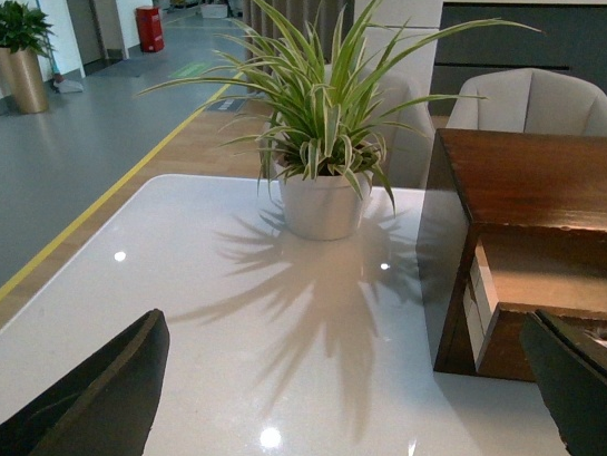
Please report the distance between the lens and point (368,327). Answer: 22.9in
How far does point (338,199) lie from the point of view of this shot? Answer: 27.5in
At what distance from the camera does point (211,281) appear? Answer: 26.0in
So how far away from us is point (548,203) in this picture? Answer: 17.0in
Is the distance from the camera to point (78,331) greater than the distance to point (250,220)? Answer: no
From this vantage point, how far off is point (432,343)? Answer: 20.8in
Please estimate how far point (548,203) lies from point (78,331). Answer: 22.4in
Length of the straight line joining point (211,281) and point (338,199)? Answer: 9.1in
